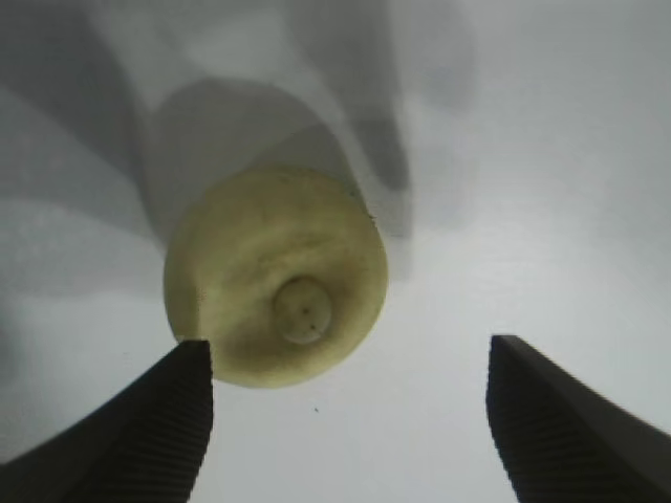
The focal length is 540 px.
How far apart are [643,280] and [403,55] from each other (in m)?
0.11

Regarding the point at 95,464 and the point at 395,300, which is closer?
the point at 95,464

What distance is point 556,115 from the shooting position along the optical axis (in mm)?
163

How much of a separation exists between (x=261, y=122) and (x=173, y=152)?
0.03m

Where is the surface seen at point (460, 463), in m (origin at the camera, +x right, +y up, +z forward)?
(0.047, -0.087, 0.209)

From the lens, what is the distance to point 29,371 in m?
0.19

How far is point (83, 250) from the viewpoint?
0.18m

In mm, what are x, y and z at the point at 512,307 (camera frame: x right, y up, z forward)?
(60, -23, 186)

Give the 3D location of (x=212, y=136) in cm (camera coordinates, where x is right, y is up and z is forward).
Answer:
(-3.8, 3.1, 16.4)

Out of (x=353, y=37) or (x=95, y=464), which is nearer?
(x=95, y=464)

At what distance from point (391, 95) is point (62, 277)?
122mm

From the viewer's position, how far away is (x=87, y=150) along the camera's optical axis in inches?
6.54

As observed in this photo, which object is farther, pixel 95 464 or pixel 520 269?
pixel 520 269

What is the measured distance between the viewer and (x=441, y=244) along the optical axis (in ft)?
0.58

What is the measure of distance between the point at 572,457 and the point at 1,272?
177mm

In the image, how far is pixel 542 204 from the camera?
172 millimetres

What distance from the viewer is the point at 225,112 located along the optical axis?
16.1 centimetres

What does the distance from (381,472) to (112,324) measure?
0.377 ft

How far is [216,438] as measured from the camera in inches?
8.04

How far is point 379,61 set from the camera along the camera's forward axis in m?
0.16

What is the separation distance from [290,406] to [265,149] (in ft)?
0.31
